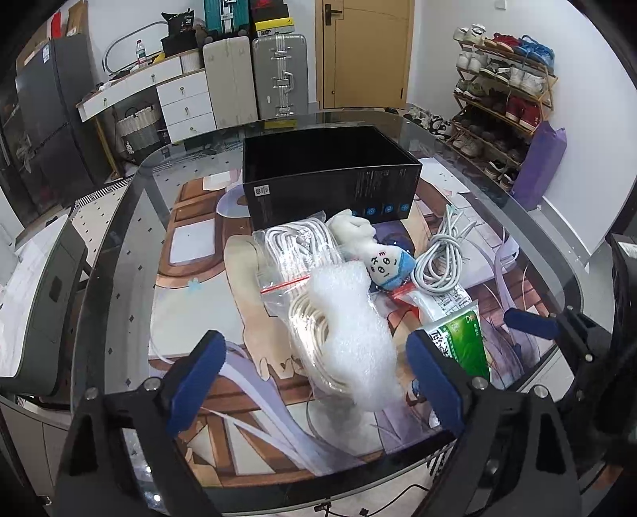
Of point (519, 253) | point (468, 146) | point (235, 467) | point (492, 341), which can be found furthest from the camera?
point (468, 146)

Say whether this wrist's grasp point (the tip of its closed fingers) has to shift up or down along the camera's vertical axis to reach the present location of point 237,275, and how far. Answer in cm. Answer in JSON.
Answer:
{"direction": "up", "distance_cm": 2.5}

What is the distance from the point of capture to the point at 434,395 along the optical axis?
79 millimetres

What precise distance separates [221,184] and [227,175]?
0.025m

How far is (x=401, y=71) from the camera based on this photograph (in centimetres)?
170.3

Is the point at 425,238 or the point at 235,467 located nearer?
the point at 235,467

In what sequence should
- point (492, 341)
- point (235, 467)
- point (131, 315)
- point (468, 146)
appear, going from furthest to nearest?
point (468, 146) > point (131, 315) > point (492, 341) > point (235, 467)

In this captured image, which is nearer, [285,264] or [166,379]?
[166,379]

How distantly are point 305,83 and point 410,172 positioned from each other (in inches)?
60.36

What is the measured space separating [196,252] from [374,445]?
0.244 m

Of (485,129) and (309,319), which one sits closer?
(309,319)

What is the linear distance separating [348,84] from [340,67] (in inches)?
7.49

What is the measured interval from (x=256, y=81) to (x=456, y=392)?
1720mm

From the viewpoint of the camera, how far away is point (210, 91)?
116.2cm

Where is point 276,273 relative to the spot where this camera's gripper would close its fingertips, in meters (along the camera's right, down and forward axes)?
(-0.030, -0.028, 0.049)

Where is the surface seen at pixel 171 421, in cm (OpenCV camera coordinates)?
(-4.5, 4.9, 5.4)

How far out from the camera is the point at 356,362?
0.399 ft

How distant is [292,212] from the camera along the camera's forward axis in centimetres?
22.7

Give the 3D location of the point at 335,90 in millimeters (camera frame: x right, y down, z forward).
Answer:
(160, -1556, 1784)

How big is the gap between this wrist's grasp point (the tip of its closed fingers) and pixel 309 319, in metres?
0.022

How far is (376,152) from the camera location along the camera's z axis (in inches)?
11.57

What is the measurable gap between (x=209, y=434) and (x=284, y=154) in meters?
0.309

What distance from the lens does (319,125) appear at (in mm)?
560

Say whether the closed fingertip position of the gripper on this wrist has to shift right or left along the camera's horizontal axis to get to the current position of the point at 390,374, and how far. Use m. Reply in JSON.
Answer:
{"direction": "right", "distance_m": 0.041}

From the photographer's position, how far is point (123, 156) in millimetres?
1411

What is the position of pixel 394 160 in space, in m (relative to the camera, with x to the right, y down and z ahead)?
(0.091, -0.121, 0.258)

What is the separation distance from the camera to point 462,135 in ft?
4.517
